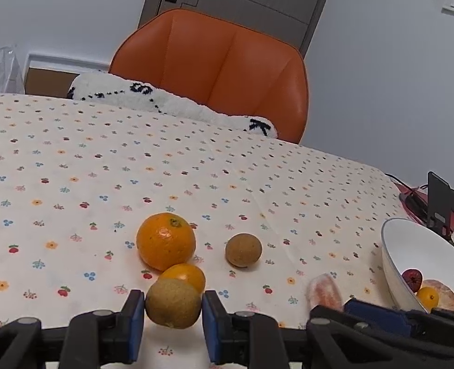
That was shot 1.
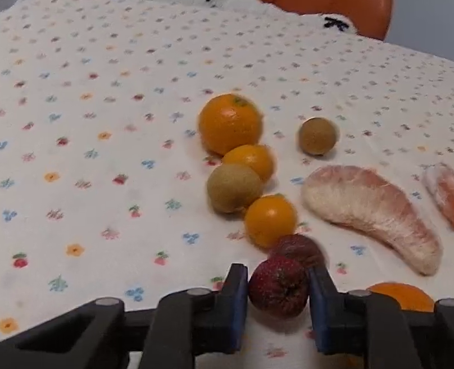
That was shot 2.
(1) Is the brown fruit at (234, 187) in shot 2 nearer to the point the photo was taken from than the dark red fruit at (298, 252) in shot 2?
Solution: No
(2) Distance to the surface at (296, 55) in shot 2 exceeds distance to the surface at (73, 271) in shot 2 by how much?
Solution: Looks like 25.1 centimetres.
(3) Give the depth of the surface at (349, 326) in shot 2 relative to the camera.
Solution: Its depth is about 10.0 centimetres.
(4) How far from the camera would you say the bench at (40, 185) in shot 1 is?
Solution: Its depth is about 25.0 centimetres.
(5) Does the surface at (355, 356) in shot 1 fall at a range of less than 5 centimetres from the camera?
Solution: No
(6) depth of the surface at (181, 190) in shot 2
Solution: Roughly 22.2 centimetres.
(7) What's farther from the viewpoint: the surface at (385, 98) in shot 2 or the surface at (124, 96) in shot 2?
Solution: The surface at (385, 98) in shot 2 is further away.
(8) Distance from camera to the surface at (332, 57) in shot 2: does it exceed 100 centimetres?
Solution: No
